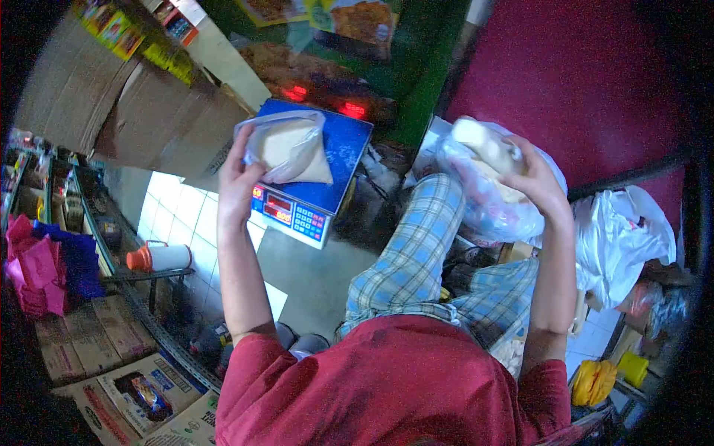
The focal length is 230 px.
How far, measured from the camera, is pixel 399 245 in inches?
16.86

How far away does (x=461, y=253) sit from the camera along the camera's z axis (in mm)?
771

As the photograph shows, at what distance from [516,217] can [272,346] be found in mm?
601

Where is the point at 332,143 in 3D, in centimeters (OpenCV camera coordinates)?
(-3.7, -16.2, 48.8)

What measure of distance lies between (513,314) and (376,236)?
571mm

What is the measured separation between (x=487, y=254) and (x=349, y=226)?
1.780 ft

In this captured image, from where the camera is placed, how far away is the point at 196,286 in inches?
36.44

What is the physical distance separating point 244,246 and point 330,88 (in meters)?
0.519

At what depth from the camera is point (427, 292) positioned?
428 millimetres

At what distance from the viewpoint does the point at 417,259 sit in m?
0.406

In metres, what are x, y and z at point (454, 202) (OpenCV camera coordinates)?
(0.202, -0.026, 0.405)

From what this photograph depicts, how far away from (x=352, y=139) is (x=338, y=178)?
95 millimetres

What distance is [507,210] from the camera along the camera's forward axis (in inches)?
19.24

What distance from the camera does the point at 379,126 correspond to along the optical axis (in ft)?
2.147

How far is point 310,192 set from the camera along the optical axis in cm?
48.3

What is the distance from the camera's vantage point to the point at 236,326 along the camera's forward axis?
0.994 feet

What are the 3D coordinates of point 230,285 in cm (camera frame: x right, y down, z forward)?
(-17.8, 10.3, 29.8)
